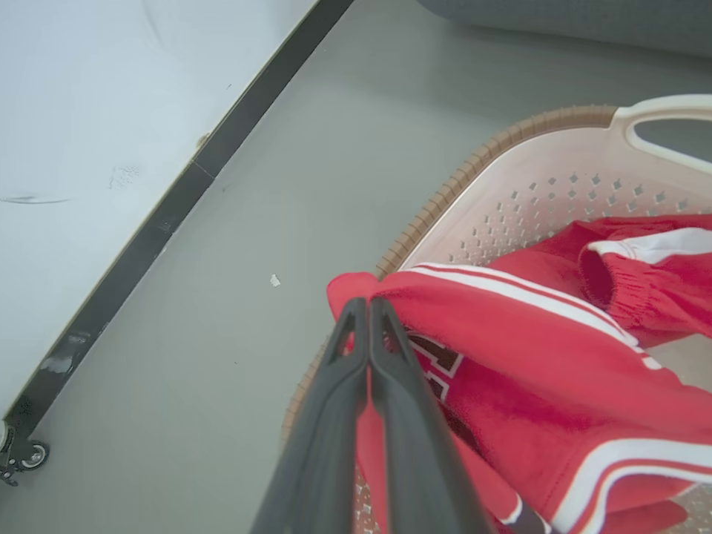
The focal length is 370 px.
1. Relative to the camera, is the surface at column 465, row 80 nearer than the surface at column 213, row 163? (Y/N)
Y.
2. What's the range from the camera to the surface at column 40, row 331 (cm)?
It's roughly 50.1 centimetres from the lens.
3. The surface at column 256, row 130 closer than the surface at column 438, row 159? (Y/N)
N.
